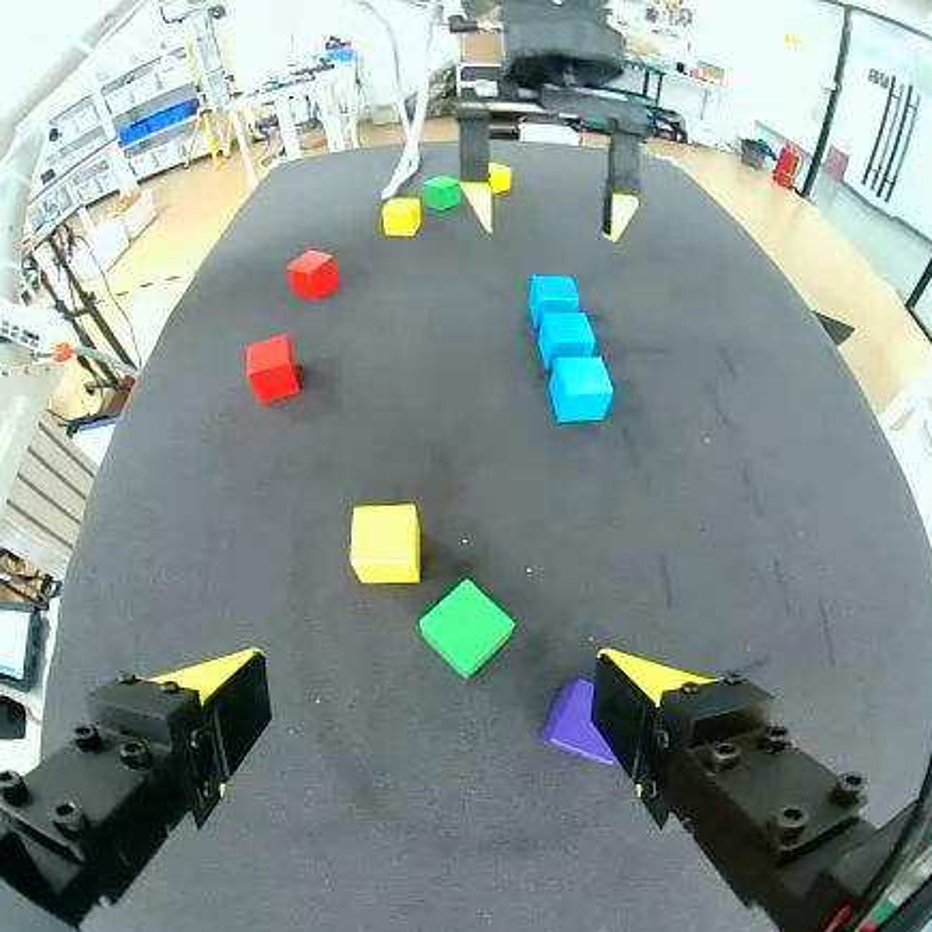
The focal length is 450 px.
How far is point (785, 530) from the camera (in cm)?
23.2
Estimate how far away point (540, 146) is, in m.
0.547
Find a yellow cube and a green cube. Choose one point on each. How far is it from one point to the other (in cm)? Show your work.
Yellow cube: pixel (382, 530), depth ≈ 21.0 cm
Green cube: pixel (468, 626), depth ≈ 18.8 cm
Difference across the image ≈ 5.6 cm
Depth difference = 21.0 - 18.8 = 2.2 cm
Distance = sqrt(difference across the image^2 + depth difference^2) = sqrt(5.6^2 + 2.2^2) = 6.0 cm
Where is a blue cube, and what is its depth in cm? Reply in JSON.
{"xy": [583, 386], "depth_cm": 25.1}
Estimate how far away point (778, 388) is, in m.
0.289
